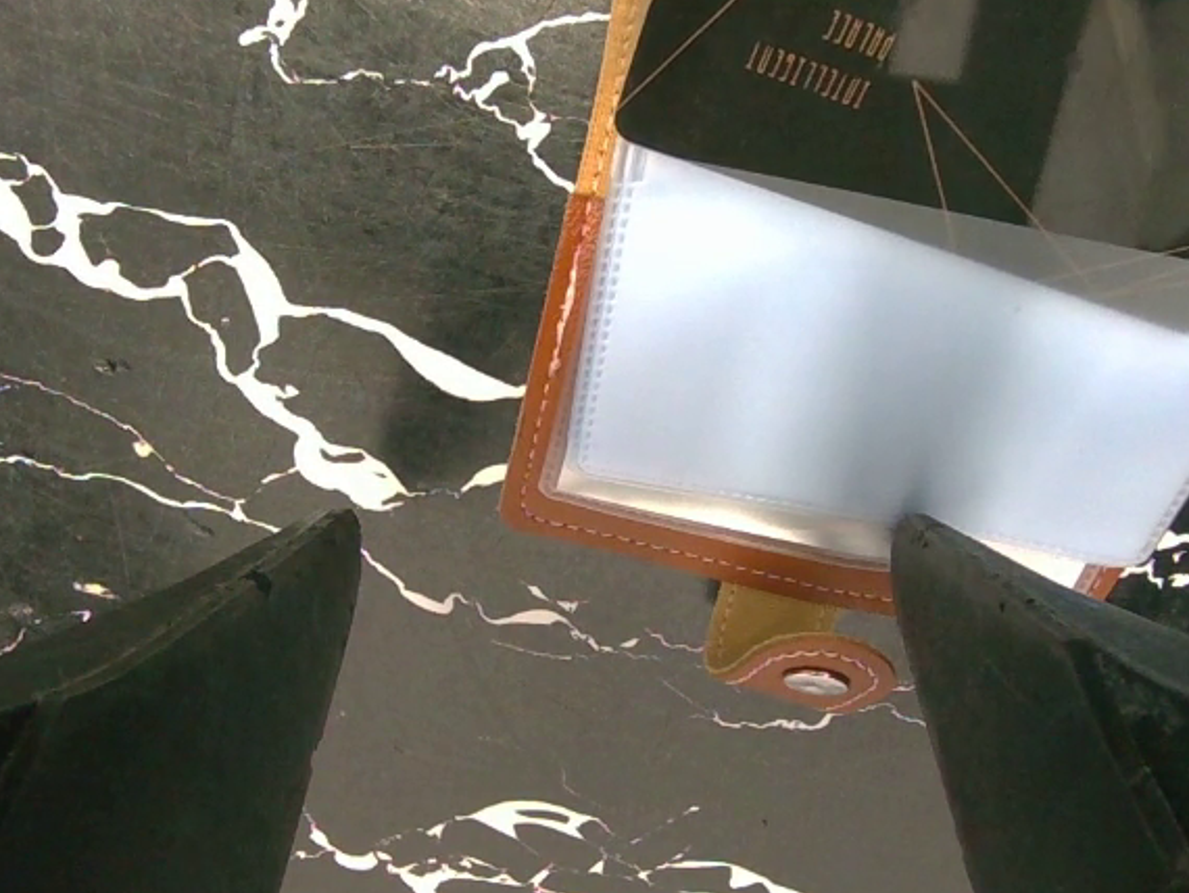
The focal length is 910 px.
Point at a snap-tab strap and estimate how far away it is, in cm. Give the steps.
Location: (777, 649)
Endpoints: (709, 629), (893, 675)
Size in pixels = √((893 − 709)² + (675 − 629)²) = 190 px
Actual size ≈ 3.5 cm
Distance from the camera = focal length × actual size ÷ size in pixels = 910 × 3.5 ÷ 190 = 16.8 cm
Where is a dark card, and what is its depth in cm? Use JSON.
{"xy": [1133, 84], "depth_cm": 10.7}
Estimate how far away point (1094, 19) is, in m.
0.104
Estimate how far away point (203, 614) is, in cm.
9.8
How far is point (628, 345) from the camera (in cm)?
13.2
